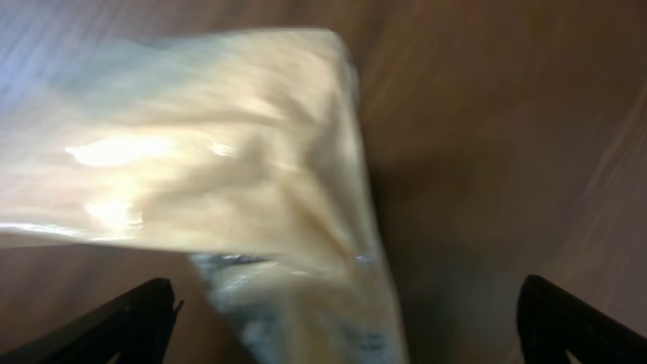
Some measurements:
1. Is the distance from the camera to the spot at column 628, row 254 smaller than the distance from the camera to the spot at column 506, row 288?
nope
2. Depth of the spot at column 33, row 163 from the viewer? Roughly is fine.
That's 9 centimeters.
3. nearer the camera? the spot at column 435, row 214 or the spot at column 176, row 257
Pretty sure it's the spot at column 176, row 257.
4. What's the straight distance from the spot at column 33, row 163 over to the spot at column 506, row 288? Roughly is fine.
25 centimeters or so.
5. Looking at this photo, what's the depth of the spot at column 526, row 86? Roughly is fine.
About 20 centimeters.
